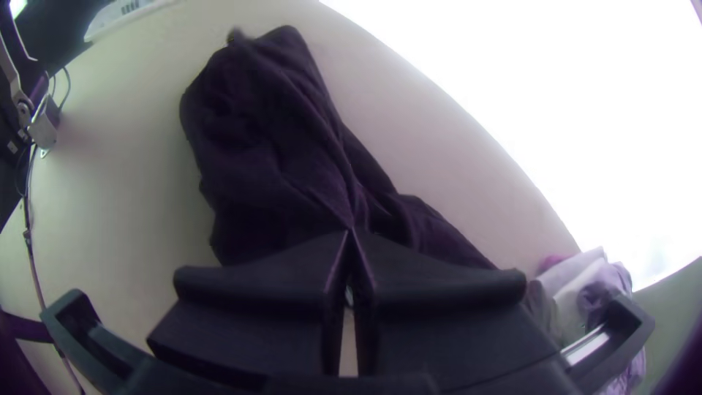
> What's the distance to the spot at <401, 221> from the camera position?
24.0 centimetres, roughly.
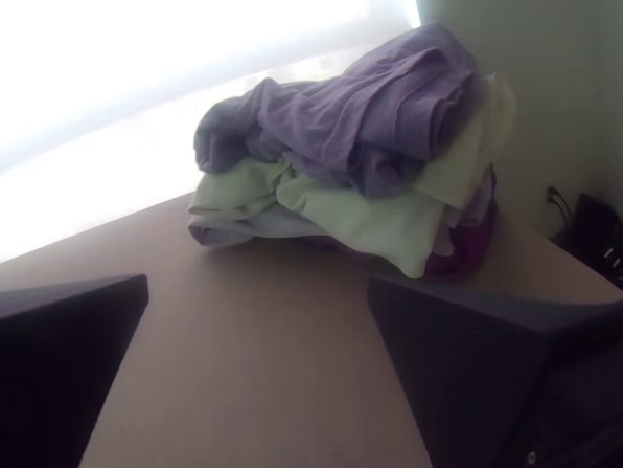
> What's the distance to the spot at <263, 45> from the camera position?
65.8 centimetres, roughly.
